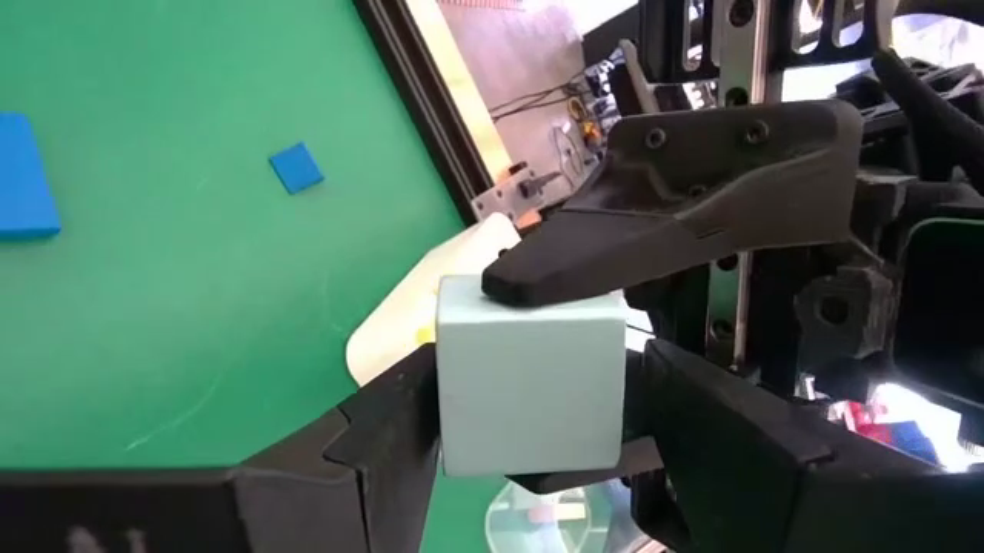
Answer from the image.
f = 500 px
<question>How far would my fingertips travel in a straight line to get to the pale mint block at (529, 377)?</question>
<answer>roughly 0.025 m</answer>
